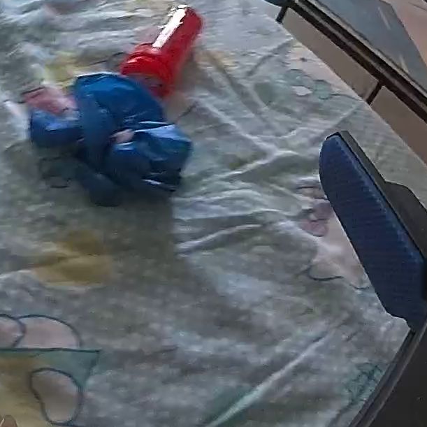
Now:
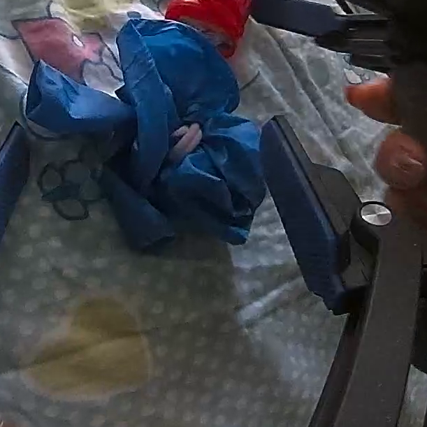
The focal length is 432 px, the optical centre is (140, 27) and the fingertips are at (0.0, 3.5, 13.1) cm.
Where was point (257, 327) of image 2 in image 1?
[194, 255]
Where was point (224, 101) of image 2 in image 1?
[154, 115]
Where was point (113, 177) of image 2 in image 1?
[80, 164]
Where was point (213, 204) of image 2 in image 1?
[136, 168]
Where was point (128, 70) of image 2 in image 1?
[78, 103]
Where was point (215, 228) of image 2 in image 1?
[144, 185]
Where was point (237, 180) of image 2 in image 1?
[152, 155]
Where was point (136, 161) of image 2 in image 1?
[87, 150]
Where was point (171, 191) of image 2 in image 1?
[110, 164]
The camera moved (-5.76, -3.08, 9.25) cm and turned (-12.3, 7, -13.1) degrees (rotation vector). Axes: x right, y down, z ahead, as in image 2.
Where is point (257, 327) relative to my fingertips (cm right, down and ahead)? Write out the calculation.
In image 1: (194, 255)
Lens distortion: too large to triangulate
Depth by eye ≈ 11.6 cm
Right of the camera ≈ 3.9 cm
Down from the camera ≈ 10.2 cm
From the fingertips = (right, down, depth) - fingertips = (3.9, 10.2, 11.6) - (0.0, 3.5, 13.1) = (3.9, 6.7, -1.5) cm
Between the fingers? no
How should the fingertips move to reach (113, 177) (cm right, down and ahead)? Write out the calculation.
In image 1: (80, 164)
Lens distortion: small
With the camera's turn undone = (80, 164) rotated by (12.3, -7, 13.1) degrees = (10, 47)
Shift in y = 47 - 177 = -130 px
Pixels from centre = 47 - 27 = 20 px
Depth = (focal length * move down - pixels from centre * move ahead) / shift = (432 * (-3.08) - 20 * 9.25) / (-130) = (-1330.56 - 185) / (-130) = -1515.56 / (-130) = 11.7 cm
Right of the camera ≈ -0.8 cm
Down from the camera ≈ 4.3 cm
From the fingertips = (right, down, depth) - fingertips = (-0.8, 4.3, 11.7) - (0.0, 3.5, 13.1) = (-0.8, 0.8, -1.4) cm
Between the fingers? yes
